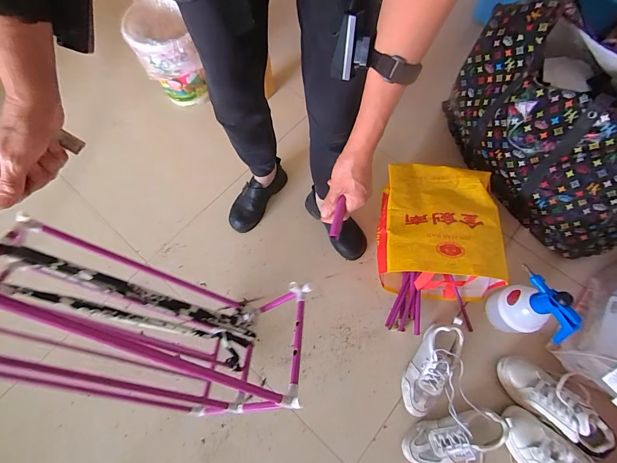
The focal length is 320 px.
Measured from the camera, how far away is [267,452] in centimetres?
82.4

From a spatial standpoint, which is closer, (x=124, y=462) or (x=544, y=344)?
(x=124, y=462)

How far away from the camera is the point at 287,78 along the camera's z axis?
1.269 m

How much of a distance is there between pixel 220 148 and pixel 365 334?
91.0 cm

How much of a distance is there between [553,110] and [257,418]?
110.0 centimetres

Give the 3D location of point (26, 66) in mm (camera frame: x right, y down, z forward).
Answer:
(-289, -169, 329)

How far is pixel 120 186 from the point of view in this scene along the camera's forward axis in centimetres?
115.1

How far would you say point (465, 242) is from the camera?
0.822m

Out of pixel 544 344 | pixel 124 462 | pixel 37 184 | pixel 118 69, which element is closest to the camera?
pixel 37 184

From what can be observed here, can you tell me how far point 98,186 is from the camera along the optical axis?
3.636ft

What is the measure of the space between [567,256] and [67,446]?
153.2 centimetres

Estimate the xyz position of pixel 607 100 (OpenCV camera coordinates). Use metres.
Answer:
(0.707, -0.308, 0.757)

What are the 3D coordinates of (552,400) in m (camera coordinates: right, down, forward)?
(0.601, 0.417, 0.791)

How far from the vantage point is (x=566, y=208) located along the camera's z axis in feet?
3.036

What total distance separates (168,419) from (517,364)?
3.115 feet

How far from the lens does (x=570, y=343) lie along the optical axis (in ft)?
2.760

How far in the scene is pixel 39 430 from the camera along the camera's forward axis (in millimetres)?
859

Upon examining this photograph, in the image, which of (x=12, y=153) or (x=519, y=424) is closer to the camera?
(x=12, y=153)

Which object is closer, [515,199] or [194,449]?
[194,449]

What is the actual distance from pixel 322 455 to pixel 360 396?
6.84 inches

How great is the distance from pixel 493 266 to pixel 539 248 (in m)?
0.413

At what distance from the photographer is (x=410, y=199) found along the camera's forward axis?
91.9 centimetres

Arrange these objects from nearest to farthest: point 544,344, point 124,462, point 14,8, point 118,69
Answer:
point 14,8 → point 124,462 → point 544,344 → point 118,69
